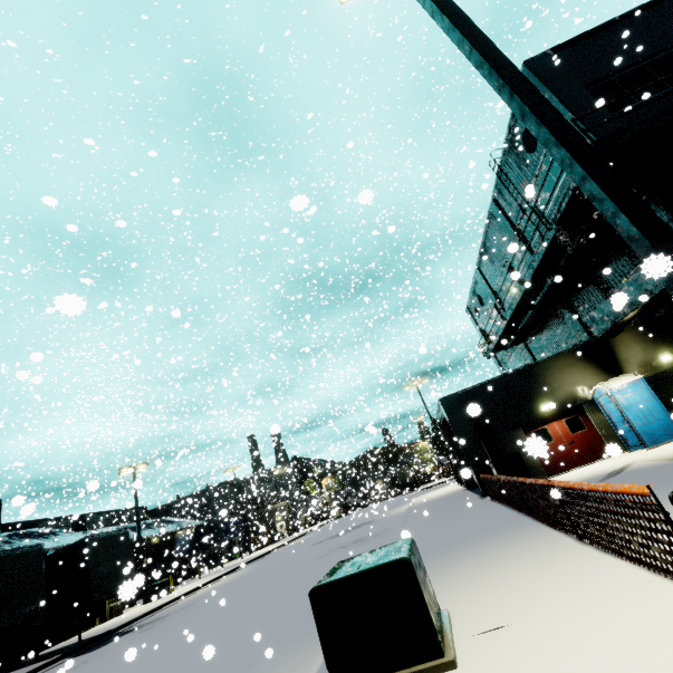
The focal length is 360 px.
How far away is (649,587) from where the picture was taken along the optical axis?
13.1 ft

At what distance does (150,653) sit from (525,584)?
39.1 ft

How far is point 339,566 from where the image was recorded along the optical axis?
5032mm

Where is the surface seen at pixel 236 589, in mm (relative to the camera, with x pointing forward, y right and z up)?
(18185, -5175, -13010)

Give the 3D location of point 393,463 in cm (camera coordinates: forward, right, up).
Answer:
(7491, 1181, -2671)

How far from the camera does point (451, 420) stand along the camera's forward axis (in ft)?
59.6

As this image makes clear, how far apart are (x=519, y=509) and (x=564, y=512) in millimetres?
4459

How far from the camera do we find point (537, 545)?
6.87 metres

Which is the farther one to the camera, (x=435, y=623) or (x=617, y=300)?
(x=435, y=623)

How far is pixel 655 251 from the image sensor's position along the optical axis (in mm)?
2591

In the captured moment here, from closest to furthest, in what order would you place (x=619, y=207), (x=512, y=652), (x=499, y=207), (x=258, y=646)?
(x=619, y=207) → (x=512, y=652) → (x=258, y=646) → (x=499, y=207)

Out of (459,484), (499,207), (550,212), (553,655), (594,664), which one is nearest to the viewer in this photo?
(594,664)

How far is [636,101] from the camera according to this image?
13.2 metres

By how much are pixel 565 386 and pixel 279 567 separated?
18.7 meters

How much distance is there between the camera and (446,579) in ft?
22.1

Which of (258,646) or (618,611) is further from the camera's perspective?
(258,646)

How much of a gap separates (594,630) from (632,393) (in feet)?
50.3

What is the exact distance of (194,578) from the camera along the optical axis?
123ft

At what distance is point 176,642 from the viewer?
11079 millimetres

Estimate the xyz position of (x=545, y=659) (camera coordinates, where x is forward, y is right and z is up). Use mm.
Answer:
(3363, 1943, -3015)

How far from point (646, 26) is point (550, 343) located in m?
15.2

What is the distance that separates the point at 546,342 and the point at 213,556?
165 feet

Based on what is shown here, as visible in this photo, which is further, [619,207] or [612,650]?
[612,650]
